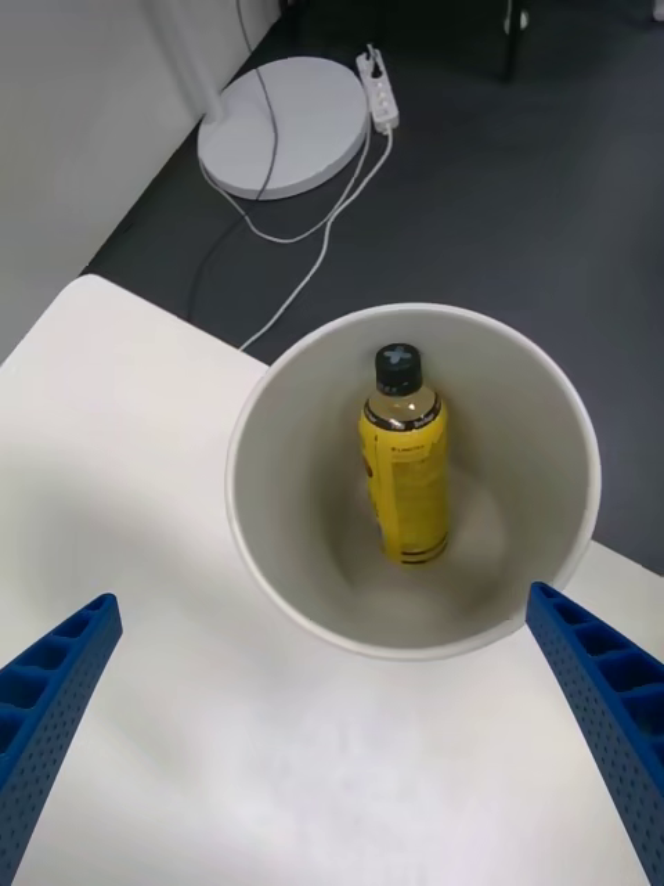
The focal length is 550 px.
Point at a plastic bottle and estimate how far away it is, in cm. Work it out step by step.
Position in the image: (400, 472)
Endpoints: (363, 454), (447, 453)
Span in pixels = √((447 − 363)² + (454 − 453)²) = 84 px
Physical span ≈ 6.1 cm
Depth = focal length × physical span ÷ span in pixels = 550 × 6.1 ÷ 84 = 39.9 cm
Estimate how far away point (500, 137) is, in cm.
158.1
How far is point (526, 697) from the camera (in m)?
0.45
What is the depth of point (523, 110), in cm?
160.2
